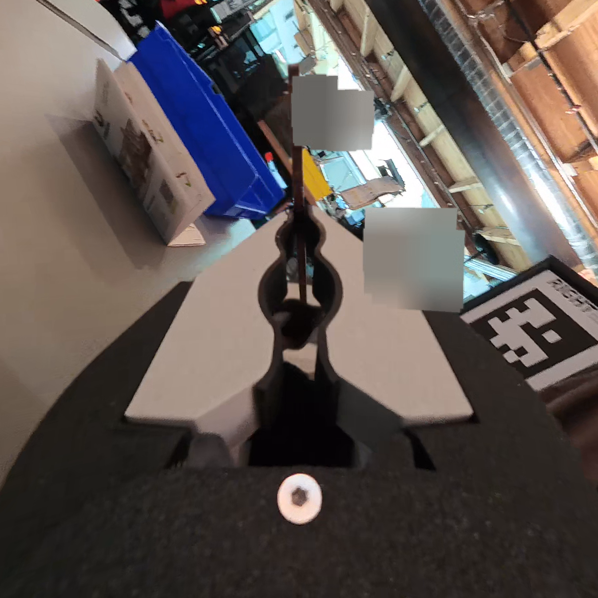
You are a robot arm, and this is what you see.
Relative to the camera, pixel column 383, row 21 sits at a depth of 3.70m.
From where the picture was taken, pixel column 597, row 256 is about 3.47m away.
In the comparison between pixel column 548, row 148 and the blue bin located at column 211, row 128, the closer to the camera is the blue bin located at column 211, row 128.
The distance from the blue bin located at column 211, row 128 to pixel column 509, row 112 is 3.82m.
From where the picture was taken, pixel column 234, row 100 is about 2.04m away.
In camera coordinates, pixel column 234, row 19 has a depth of 2.73m.
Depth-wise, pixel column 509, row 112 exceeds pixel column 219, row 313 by 3.11m.
